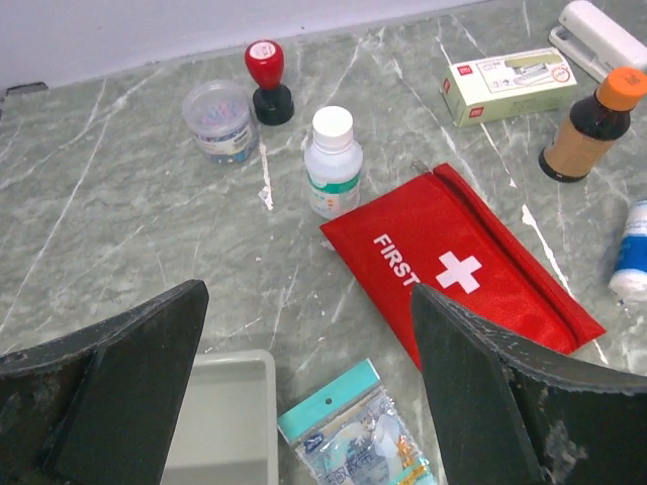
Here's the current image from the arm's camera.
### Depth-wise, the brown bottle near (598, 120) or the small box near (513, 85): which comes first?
the brown bottle

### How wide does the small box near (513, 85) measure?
about 5.9 cm

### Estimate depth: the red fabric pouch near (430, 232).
about 32.6 cm

